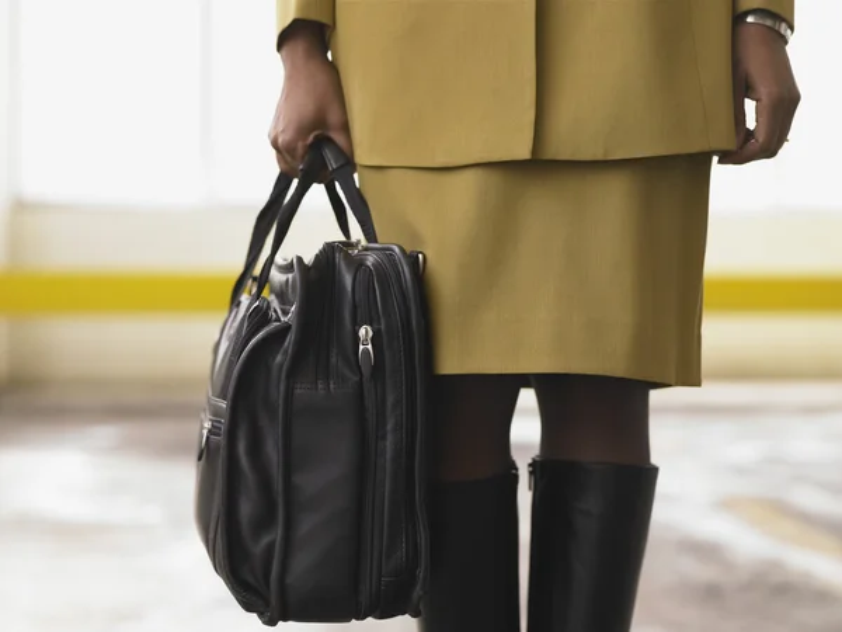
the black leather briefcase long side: 1.7ft.
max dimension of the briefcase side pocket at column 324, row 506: 0.8ft.
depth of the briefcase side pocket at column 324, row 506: 6.1ft.
